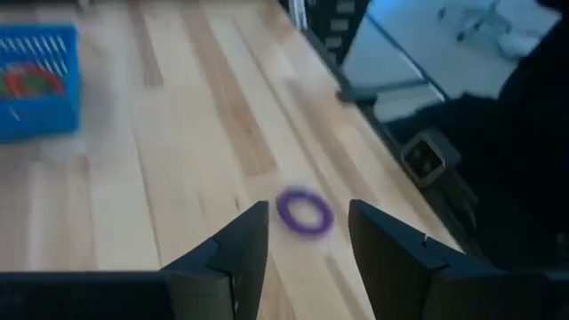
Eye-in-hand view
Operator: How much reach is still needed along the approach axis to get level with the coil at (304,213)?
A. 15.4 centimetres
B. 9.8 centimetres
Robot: A
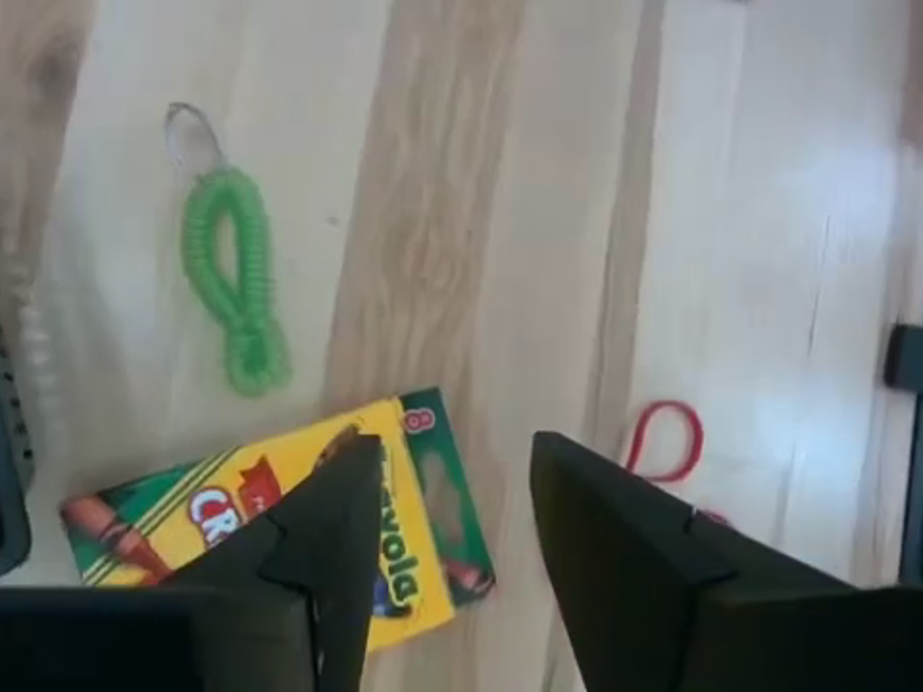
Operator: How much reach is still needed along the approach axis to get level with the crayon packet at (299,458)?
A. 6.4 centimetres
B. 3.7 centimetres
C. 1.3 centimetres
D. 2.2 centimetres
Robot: A
